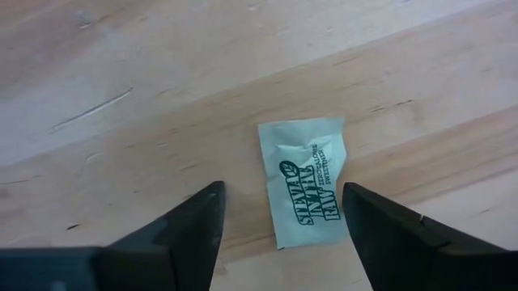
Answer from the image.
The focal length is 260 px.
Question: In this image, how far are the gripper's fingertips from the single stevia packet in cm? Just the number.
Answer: 1.0

